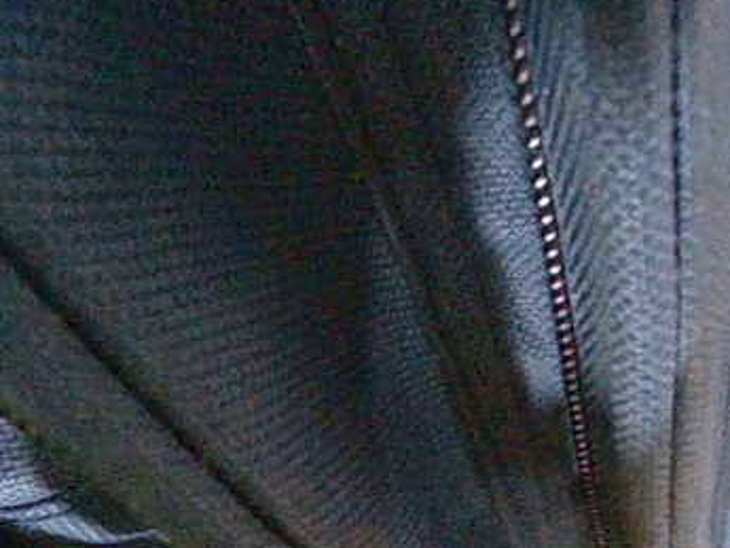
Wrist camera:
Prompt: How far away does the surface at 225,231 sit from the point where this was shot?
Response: 6.2 centimetres

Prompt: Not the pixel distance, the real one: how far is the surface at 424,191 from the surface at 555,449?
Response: 3.3 centimetres

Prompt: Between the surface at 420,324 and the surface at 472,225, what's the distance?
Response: 1.2 centimetres

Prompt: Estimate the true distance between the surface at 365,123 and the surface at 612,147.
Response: 2.0 centimetres

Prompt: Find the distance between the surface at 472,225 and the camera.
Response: 7.5 centimetres

